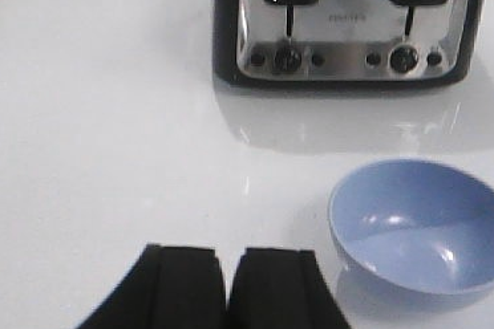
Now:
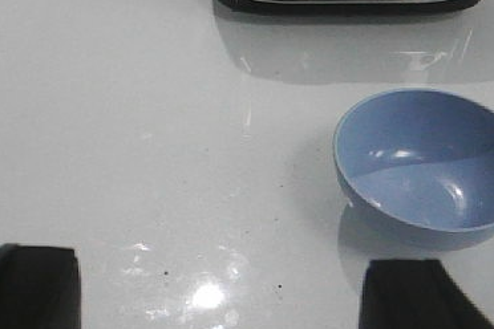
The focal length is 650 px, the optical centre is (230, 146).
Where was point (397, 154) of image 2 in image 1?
[390, 220]
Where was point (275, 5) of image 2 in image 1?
[272, 82]
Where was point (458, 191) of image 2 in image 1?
[450, 256]
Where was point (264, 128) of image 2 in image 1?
[263, 196]
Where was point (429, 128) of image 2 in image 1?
[420, 195]
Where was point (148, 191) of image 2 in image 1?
hidden
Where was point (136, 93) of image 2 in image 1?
[139, 163]
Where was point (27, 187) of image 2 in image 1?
[32, 253]
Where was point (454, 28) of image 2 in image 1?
[442, 102]
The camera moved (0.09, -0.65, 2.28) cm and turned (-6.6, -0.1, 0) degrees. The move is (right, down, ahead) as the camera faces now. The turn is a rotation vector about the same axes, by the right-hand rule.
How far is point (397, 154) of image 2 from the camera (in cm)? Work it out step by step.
Same point in image 1: (390, 220)
Lens distortion: small
Without the rotation = (390, 220) rotated by (6.6, 0.1, 0) degrees = (390, 145)
Parallax in y = 145 - 154 = -9 px, too small to triangulate
Depth by eye ≈ 50.6 cm
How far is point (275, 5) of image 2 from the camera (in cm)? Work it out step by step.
Same point in image 1: (272, 82)
Lens distortion: small
Without the rotation = (272, 82) rotated by (6.6, 0.1, 0) degrees = (274, 5)
Parallax in x = 274 - 275 = -1 px, too small to triangulate
Depth by eye ≈ 63.0 cm
